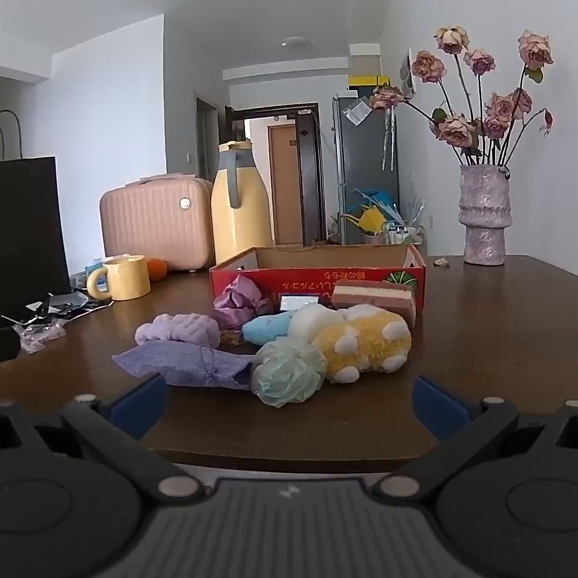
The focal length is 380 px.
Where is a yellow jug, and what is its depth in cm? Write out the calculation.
Position in the image: (240, 206)
Opposite edges: (211, 203), (268, 198)
Size in pixels = sqrt((268 - 211)^2 + (203 - 198)^2) = 57 px
Physical size: about 13.3 cm
Distance = focal length * physical size / size in pixels = 380 * 13.3 / 57 = 88.7 cm
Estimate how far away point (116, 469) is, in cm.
6.3
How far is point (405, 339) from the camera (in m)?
0.355
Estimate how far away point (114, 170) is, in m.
3.021
